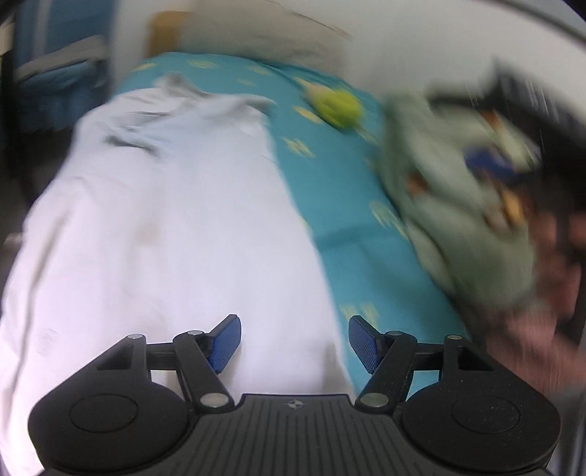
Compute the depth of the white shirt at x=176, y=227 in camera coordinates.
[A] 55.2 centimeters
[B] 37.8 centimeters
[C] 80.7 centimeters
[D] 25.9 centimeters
D
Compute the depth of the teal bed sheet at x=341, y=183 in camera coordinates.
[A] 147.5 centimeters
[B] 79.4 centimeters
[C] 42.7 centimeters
C
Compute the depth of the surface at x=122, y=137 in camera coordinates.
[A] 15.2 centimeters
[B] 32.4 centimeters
B
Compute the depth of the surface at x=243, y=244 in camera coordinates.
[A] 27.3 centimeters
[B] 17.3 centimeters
A
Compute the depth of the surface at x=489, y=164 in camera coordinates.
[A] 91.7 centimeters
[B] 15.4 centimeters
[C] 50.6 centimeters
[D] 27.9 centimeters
D
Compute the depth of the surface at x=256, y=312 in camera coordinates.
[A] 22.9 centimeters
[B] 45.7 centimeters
A
